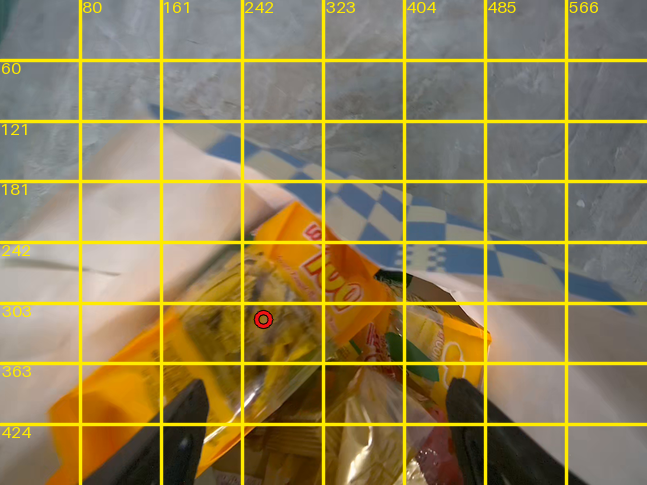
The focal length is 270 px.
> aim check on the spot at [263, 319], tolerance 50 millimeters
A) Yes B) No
A
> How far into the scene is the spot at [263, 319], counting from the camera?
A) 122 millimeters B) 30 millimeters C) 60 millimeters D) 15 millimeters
A
